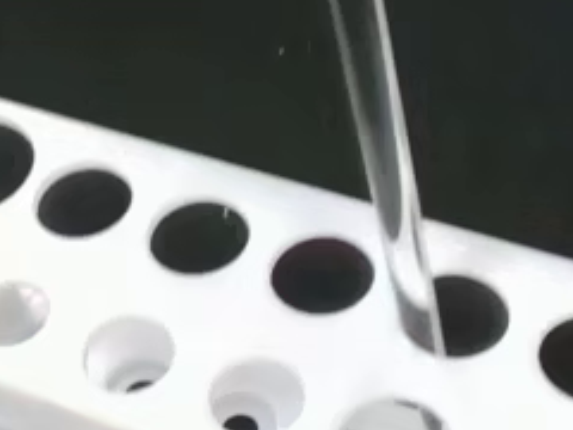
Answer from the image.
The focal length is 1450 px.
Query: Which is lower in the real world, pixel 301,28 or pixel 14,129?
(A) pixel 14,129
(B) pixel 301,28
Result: B
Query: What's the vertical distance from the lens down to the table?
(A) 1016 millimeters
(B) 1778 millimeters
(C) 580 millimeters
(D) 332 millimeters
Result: D
